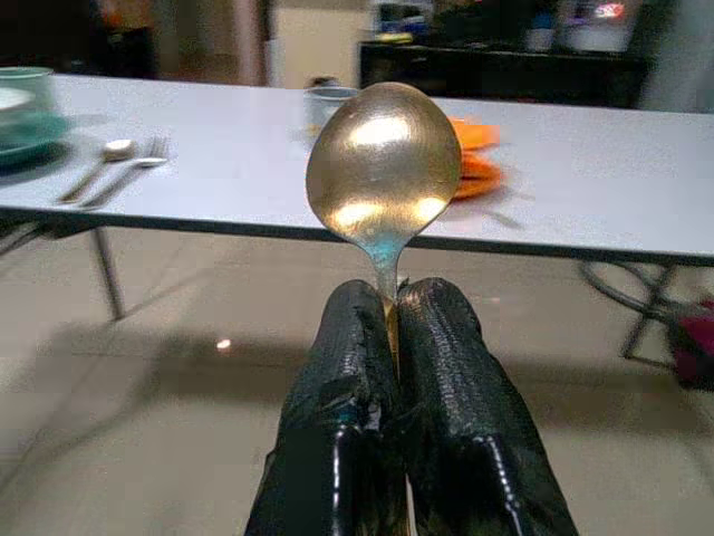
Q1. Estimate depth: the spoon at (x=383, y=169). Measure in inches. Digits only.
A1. 4.6

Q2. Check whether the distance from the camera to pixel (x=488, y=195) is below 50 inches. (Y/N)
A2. Y

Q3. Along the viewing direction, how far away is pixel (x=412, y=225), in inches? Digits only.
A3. 4.5

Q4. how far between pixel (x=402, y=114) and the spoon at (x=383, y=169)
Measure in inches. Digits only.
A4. 0.6

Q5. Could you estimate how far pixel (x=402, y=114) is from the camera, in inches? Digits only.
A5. 4.6

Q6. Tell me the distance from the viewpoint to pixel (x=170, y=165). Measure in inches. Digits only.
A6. 21.7

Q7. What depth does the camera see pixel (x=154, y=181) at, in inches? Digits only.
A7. 20.0

